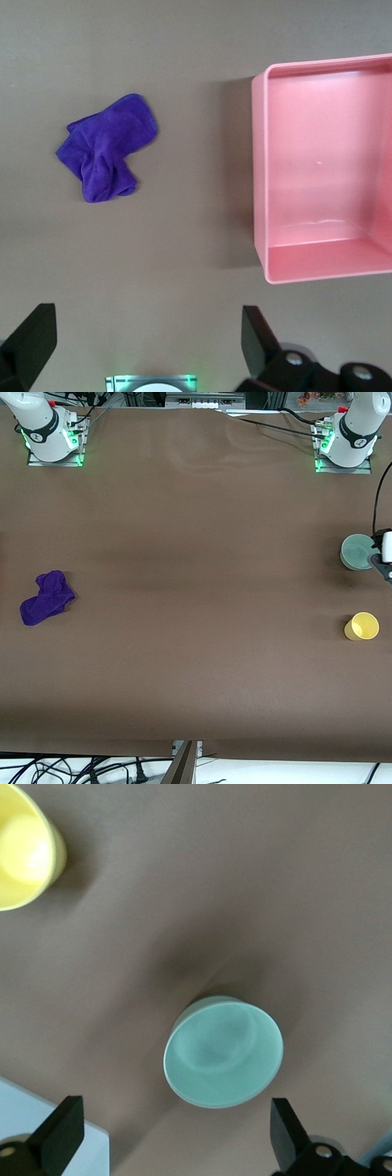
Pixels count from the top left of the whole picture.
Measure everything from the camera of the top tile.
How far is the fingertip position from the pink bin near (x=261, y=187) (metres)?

0.348

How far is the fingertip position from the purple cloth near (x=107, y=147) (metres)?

0.352

